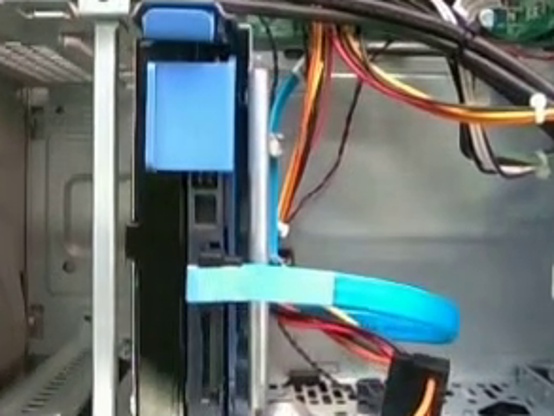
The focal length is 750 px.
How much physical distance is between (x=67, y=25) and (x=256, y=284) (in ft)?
0.291

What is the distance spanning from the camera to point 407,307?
0.590ft

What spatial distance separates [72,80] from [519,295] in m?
0.221

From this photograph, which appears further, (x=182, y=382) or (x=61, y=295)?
(x=61, y=295)

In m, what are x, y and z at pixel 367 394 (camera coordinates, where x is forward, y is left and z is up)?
(0.305, -0.037, -0.075)

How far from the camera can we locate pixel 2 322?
11.41 inches

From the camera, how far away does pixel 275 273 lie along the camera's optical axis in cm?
17.5

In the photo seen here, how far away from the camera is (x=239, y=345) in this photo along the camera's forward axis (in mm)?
193

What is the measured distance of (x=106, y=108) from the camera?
18.3 centimetres

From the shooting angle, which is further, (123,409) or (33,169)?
(33,169)

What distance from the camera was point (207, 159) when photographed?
181mm

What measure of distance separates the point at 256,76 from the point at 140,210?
4.5cm

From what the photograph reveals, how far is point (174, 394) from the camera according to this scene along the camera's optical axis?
18.8 centimetres

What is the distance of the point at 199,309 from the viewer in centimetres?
18.8

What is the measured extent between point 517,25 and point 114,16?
0.207 metres

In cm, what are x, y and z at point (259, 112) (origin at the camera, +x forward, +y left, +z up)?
(19.1, 0.4, 2.5)

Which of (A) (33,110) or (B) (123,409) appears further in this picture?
(A) (33,110)
